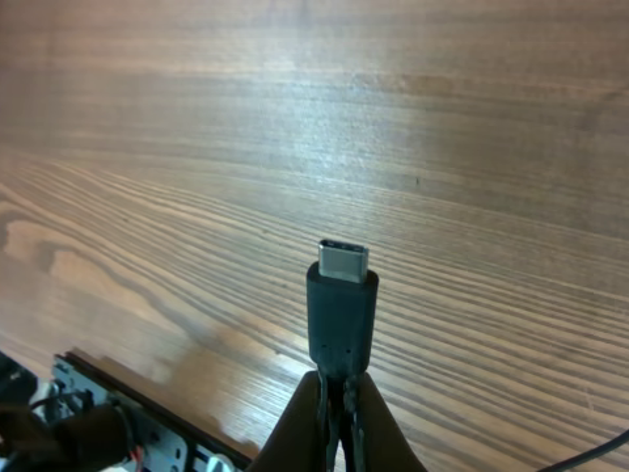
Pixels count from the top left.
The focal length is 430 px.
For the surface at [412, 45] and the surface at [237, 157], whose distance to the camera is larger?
The surface at [237, 157]

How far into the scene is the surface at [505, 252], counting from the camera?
293 millimeters

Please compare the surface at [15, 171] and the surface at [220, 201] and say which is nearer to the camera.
The surface at [220, 201]

